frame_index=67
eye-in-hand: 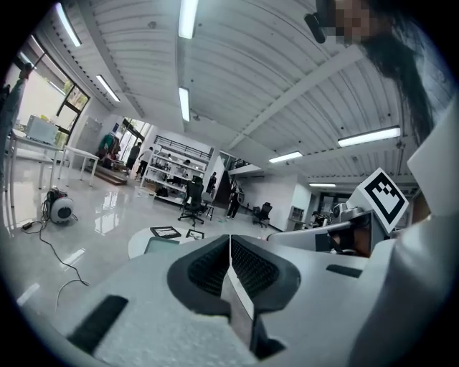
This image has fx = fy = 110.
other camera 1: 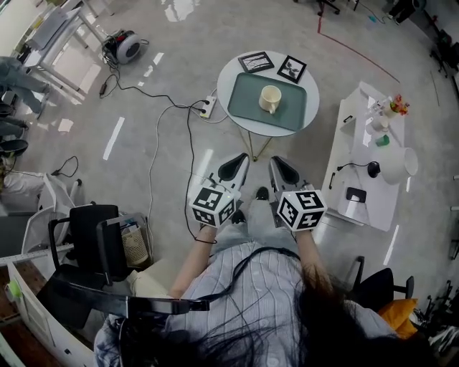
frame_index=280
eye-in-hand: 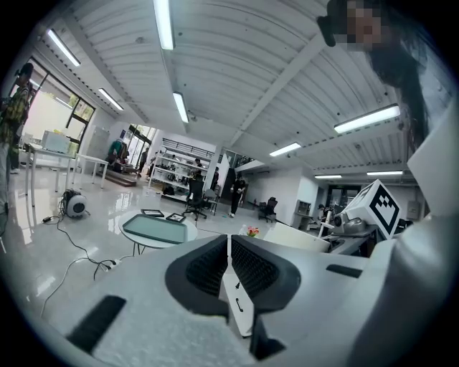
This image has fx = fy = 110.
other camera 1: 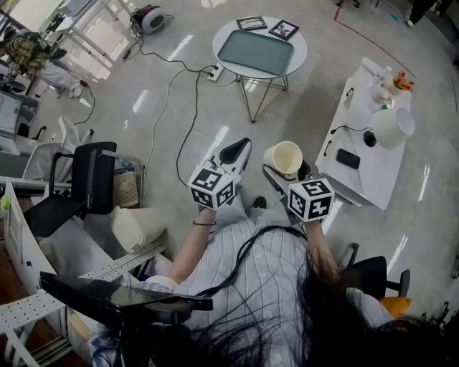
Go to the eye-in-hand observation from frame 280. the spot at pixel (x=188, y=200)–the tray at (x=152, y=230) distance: 2.17 meters.
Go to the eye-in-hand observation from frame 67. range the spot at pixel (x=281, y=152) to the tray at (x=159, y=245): 3.93 meters.
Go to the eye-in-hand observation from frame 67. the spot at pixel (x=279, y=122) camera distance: 2.19 meters.
